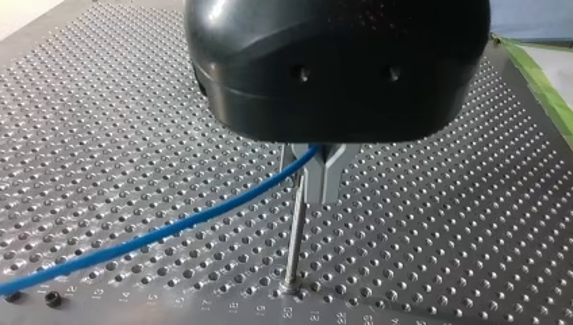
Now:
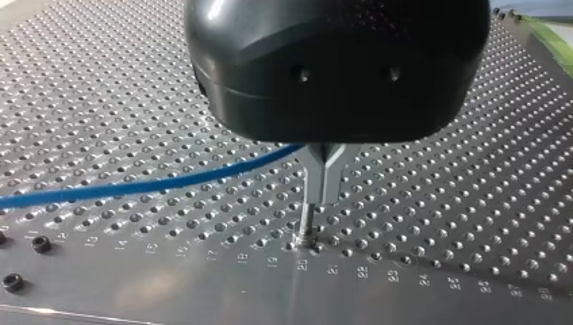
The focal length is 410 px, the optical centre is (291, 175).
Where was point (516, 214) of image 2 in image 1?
[482, 255]
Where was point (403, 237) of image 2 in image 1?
[378, 282]
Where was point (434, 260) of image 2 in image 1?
[405, 304]
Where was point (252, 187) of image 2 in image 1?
[242, 234]
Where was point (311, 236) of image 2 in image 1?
[296, 284]
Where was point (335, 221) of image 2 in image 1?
[318, 266]
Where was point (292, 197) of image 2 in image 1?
[279, 242]
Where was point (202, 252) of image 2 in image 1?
[197, 302]
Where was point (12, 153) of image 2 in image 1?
[21, 205]
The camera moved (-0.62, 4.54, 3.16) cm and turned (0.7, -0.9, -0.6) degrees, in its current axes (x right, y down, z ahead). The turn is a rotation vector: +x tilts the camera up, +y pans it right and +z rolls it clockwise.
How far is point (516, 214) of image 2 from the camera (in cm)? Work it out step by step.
Match in image 1: (482, 255)
Lens distortion: small
Corrected for the turn = (482, 255) rotated by (-0.7, 0.9, 0.6) degrees = (490, 263)
Disparity in y = 263 − 214 = 49 px
Pixels from centre = 263 − 175 = 88 px
Depth = (focal length × move down − pixels from centre × move ahead) ÷ disparity = (410 × 4.54 − 88 × 3.16) ÷ 49 = (1861.4 − 278.08) ÷ 49 = 1583.32 ÷ 49 = 32.3 cm
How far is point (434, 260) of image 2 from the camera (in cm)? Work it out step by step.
Match in image 1: (405, 304)
Lens distortion: small
Corrected for the turn = (405, 304) rotated by (-0.7, 0.9, 0.6) degrees = (411, 311)
Disparity in y = 311 − 260 = 51 px
Pixels from centre = 311 − 175 = 136 px
Depth = (focal length × move down − pixels from centre × move ahead) ÷ disparity = (410 × 4.54 − 136 × 3.16) ÷ 51 = (1861.4 − 429.76) ÷ 51 = 1431.64 ÷ 51 = 28.1 cm
